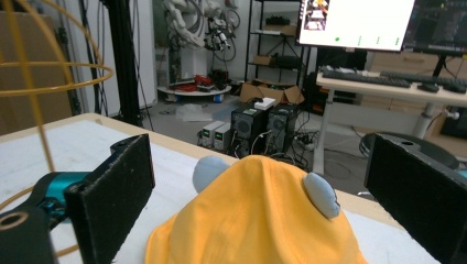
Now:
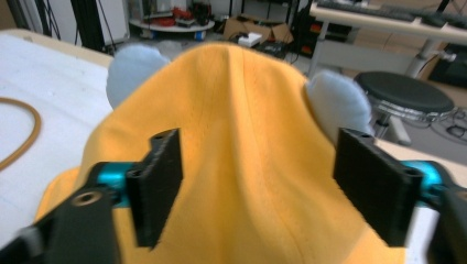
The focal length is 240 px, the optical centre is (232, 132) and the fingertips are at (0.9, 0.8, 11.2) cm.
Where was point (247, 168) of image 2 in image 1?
[274, 226]
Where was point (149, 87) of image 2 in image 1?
[219, 182]
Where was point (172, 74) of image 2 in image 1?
[231, 173]
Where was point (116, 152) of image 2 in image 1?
[201, 216]
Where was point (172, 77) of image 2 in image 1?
[231, 175]
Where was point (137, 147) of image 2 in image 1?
[212, 213]
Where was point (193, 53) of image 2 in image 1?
[242, 162]
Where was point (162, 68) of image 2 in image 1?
[225, 170]
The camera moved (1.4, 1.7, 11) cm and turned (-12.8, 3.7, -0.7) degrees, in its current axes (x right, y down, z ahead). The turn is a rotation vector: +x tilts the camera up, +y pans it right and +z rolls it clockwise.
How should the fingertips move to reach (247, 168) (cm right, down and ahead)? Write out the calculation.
Match in image 1: (274, 226)
Lens distortion: small
Corrected for the turn = (274, 226) rotated by (12.8, -3.7, 0.7) degrees = (255, 168)
Parallax in x = 255 − 247 = 8 px, too small to triangulate
Depth by eye ≈ 9.9 cm
Right of the camera = (x − centre x) × depth ÷ focal length = (247 − 232) × 9.9 ÷ 240 = 0.6 cm
Down from the camera = (y − centre y) × depth ÷ focal length = (168 − 132) × 9.9 ÷ 240 = 1.5 cm
Offset = (right, down, depth) − fingertips = (0.6, 1.5, 9.9) − (0.9, 0.8, 11.2) = (-0.3, 0.7, -1.3) cm
Would the fingertips close on that exact spot? yes
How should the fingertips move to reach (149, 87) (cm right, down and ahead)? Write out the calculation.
Match in image 1: (219, 182)
Lens distortion: small
Corrected for the turn = (219, 182) rotated by (12.8, -3.7, 0.7) degrees = (203, 128)
Parallax in x = 203 − 149 = 54 px
Pixels from centre = 203 − 232 = -29 px
Depth = (focal length × move right − pixels from centre × move ahead) ÷ parallax = (240 × 1.4 − (-29) × 11) ÷ 54 = (336 − (-319)) ÷ 54 = 655 ÷ 54 = 12.1 cm
Right of the camera = (x − centre x) × depth ÷ focal length = (149 − 232) × 12.1 ÷ 240 = -4.2 cm
Down from the camera = (y − centre y) × depth ÷ focal length = (87 − 132) × 12.1 ÷ 240 = -2.3 cm
Offset = (right, down, depth) − fingertips = (-4.2, -2.3, 12.1) − (0.9, 0.8, 11.2) = (-5.1, -3.1, 0.9) cm
Would the fingertips close on that exact spot? no
